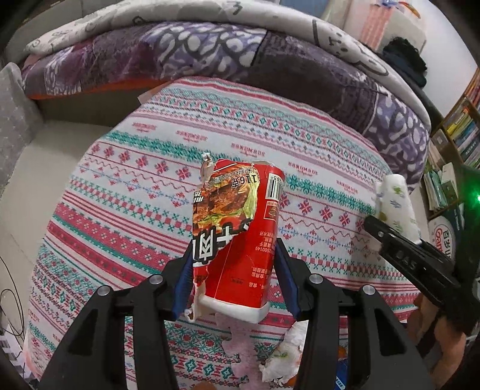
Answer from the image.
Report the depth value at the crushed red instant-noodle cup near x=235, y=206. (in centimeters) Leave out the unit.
8.8
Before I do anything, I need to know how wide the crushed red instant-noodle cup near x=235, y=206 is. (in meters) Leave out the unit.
0.043
